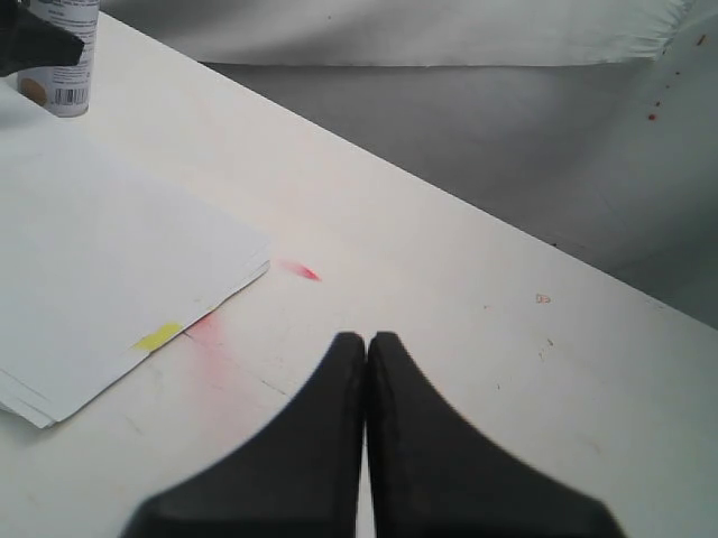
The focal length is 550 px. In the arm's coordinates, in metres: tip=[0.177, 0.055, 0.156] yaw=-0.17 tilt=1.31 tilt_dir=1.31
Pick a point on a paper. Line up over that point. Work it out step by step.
Paper: pixel (116, 258)
Where the gripper would land: below the picture
Gap right in the picture ≈ -0.109 m
Gap up in the picture ≈ 0.225 m
Picture right, in the arm's axes = (cos(yaw), sin(yaw)) = (cos(-0.17), sin(-0.17)) = (0.986, -0.169)
Picture up, in the arm's axes = (-sin(yaw), cos(yaw)) = (0.169, 0.986)
Move = gap right × picture right + gap up × picture up = -0.109 × (0.986, -0.169) + 0.225 × (0.169, 0.986) = (-0.069, 0.240) m
Goal = tip + move = (0.177, 0.055) + (-0.069, 0.240) = (0.108, 0.295) m
Length of the move = √((-0.069)² + 0.240²) = 0.250 m
Lined up before moving (within 0.02 m)? 0.250 ≥ 0.02, so no
